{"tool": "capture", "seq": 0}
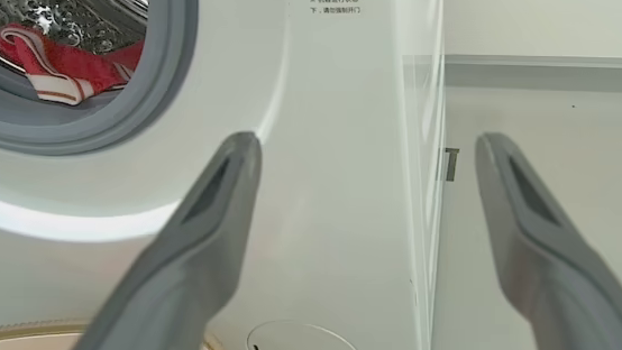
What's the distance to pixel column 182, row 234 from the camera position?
86 mm

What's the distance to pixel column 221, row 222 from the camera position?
86 mm

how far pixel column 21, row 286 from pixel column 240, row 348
219 mm

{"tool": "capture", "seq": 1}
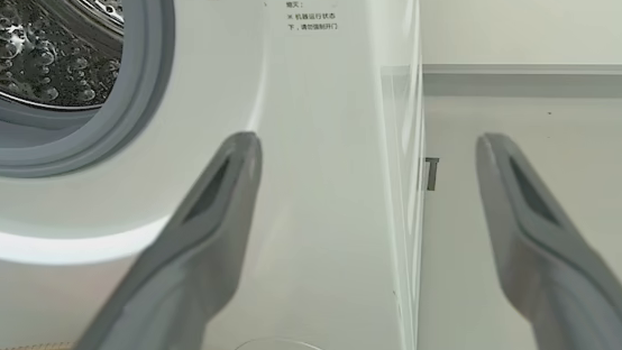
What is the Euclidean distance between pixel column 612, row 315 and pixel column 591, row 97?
1044 mm

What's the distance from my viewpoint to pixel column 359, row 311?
452 mm

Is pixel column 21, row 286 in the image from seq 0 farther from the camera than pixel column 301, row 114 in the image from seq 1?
yes

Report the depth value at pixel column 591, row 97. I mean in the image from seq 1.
983 mm

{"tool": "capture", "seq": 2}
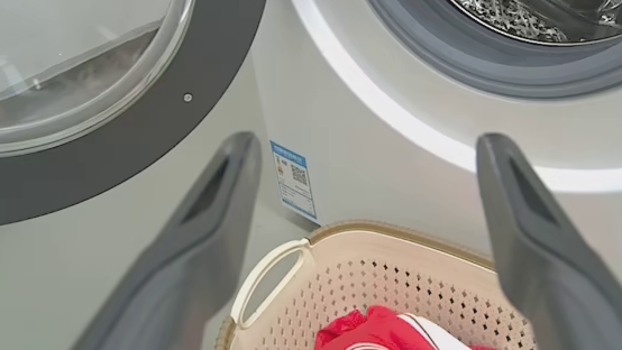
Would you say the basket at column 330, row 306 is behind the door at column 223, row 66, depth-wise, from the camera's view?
yes

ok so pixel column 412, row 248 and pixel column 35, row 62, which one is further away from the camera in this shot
pixel column 412, row 248

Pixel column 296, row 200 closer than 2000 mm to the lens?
yes

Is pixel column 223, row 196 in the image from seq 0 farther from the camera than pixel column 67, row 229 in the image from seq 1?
no

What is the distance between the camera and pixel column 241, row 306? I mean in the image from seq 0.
495 mm

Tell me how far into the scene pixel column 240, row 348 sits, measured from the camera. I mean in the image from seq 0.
539 mm

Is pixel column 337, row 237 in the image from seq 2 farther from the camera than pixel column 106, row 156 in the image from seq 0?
yes

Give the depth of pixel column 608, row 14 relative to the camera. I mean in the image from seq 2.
682 mm

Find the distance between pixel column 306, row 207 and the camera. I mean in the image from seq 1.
389 mm

